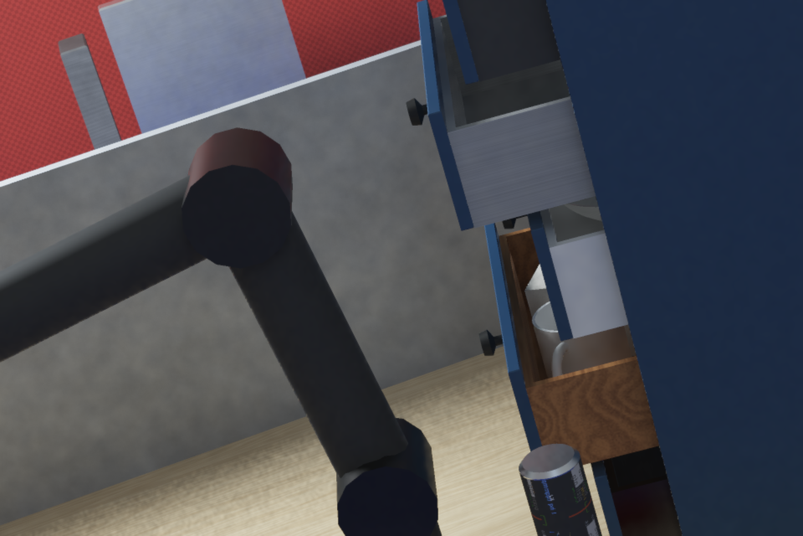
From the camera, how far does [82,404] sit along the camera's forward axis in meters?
2.277

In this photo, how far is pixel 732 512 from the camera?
5.749 feet

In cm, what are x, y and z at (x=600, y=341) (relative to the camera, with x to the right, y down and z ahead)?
(19.5, 7.2, 182.6)

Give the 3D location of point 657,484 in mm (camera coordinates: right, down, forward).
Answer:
(243, 205, 1765)

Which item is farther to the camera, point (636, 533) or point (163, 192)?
point (636, 533)

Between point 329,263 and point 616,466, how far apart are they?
48.6cm

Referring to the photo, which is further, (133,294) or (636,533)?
(636,533)

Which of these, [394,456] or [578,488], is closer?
[578,488]

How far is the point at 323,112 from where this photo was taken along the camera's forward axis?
2.221 meters

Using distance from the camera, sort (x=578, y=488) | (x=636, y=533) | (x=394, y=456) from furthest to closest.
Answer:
1. (x=636, y=533)
2. (x=394, y=456)
3. (x=578, y=488)

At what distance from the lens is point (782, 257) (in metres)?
1.653

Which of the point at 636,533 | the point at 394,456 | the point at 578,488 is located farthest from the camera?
the point at 636,533

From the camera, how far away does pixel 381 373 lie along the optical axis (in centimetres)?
234.9

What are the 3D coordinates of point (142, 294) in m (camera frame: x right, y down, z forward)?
(-0.313, 0.032, 2.247)

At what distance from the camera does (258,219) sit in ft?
5.111

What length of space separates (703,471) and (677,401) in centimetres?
7.8

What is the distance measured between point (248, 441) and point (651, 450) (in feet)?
1.855

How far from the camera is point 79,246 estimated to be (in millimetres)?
1591

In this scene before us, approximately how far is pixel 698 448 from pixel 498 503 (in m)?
0.352

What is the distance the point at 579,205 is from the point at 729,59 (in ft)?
1.097

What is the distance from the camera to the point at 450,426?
2214mm

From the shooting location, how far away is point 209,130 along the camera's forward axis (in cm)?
219.8

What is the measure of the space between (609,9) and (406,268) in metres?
0.795
